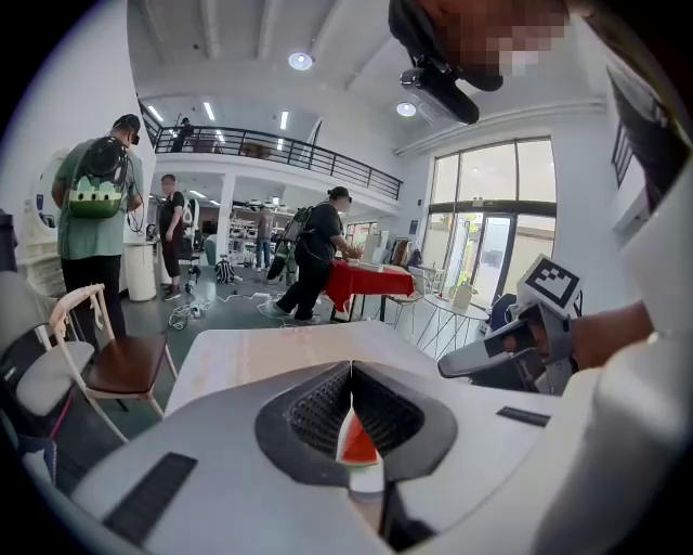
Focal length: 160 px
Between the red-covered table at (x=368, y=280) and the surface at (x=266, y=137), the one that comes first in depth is the red-covered table at (x=368, y=280).
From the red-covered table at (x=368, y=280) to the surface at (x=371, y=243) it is 5.0 metres.
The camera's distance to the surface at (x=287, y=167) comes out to 3.6 metres.
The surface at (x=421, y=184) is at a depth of 4.5 metres.
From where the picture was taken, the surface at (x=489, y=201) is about 3.1 metres away.
